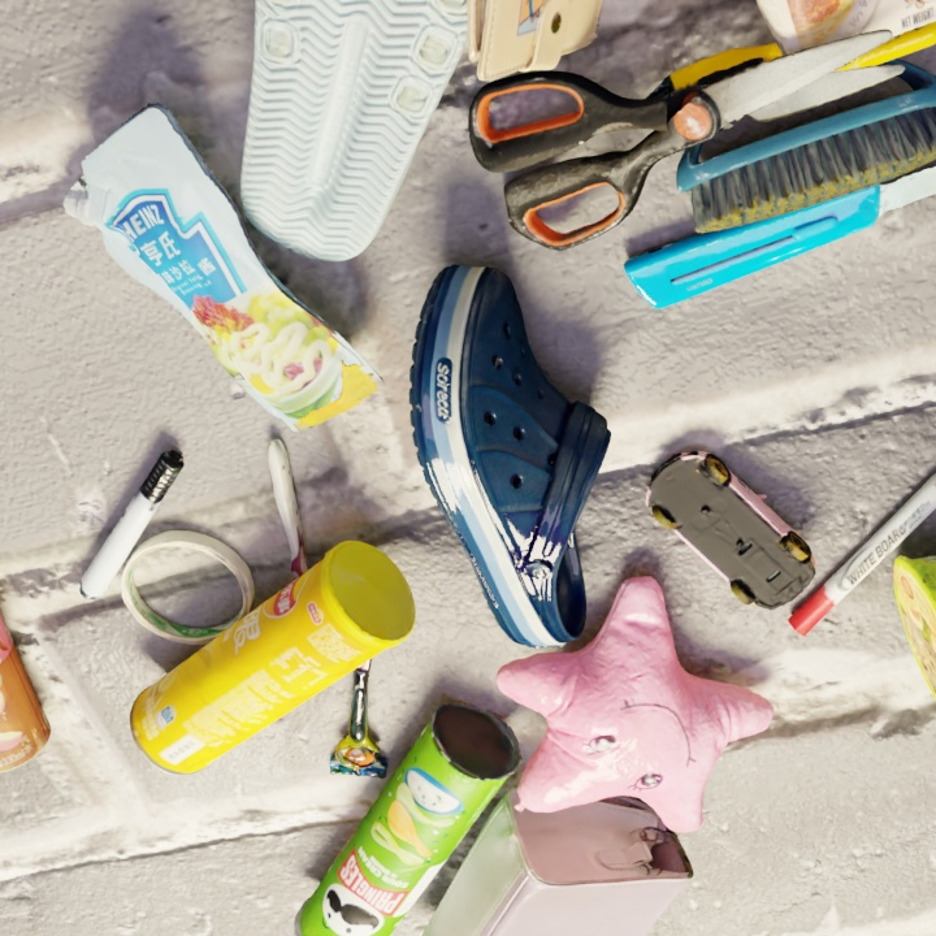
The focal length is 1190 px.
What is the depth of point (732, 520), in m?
0.733
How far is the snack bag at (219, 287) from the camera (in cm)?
66.2
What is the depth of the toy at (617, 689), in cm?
81.1
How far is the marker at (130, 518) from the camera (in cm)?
76.9
